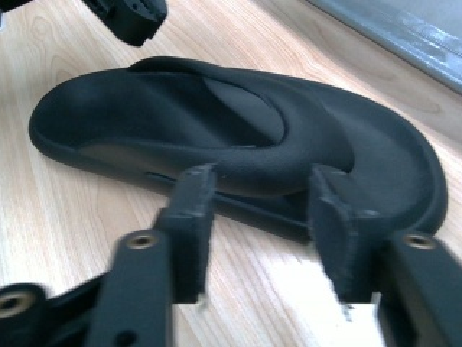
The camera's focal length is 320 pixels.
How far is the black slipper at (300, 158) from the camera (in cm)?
20.5
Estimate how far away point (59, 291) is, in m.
0.186
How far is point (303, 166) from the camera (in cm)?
14.1
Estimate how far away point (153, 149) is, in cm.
17.4
